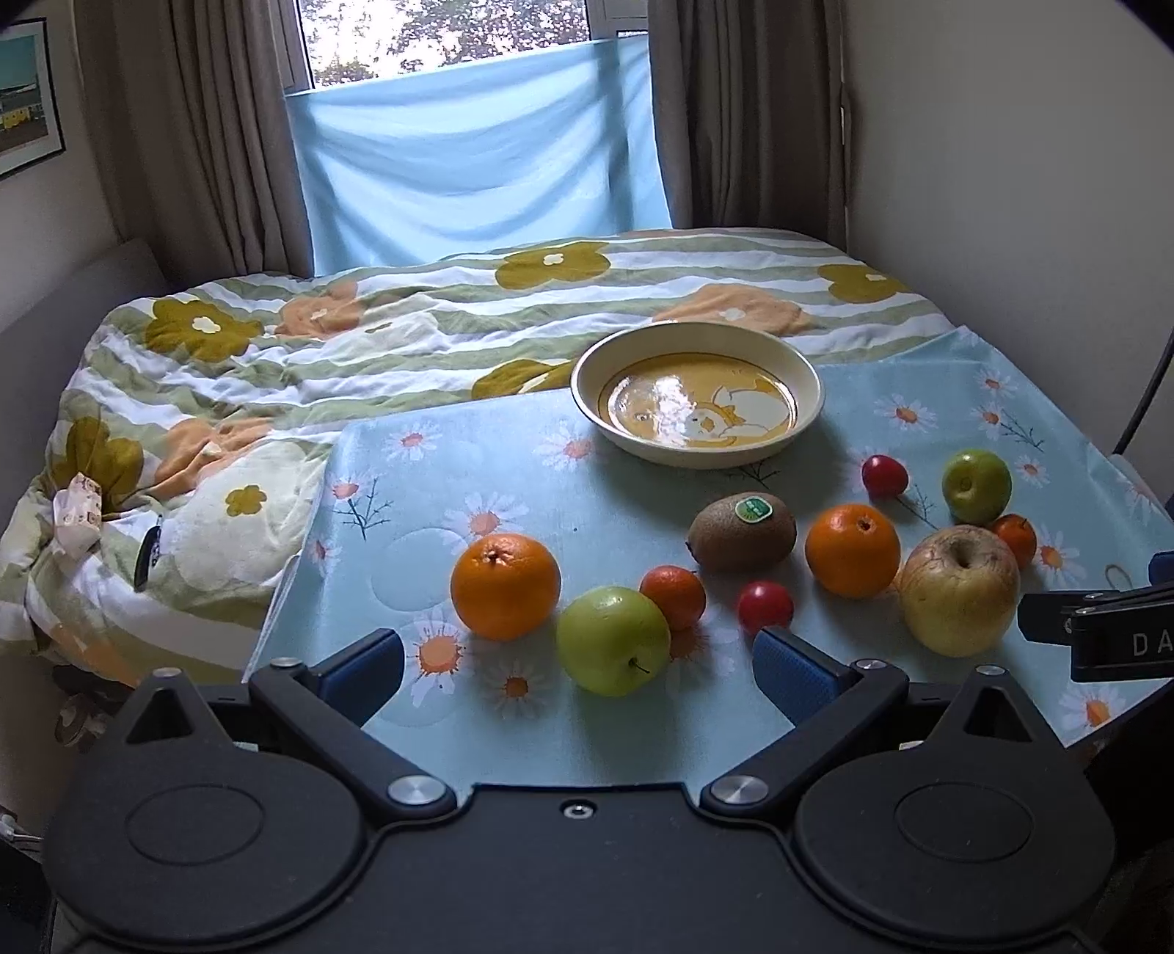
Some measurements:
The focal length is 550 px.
Query: If this photo were rotated 180 degrees, would the small red fruit at pixel (x=886, y=478) end up to the left or right of the green apple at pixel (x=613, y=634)?
Result: Left
Query: If the photo is rotated 90 degrees clockwise, which ends up farther right: the green apple or the small red fruit at pixel (x=886, y=478)?
Result: The small red fruit
Query: Which side of the green apple is the inner side, facing the small red fruit at pixel (x=886, y=478), in the image, left or right?
Result: Right
Query: If pixel rows were numbered from the bottom of the photo upward, which of the small red fruit at pixel (x=886, y=478) or the green apple would sit on a lower-numbered row?
Result: The green apple
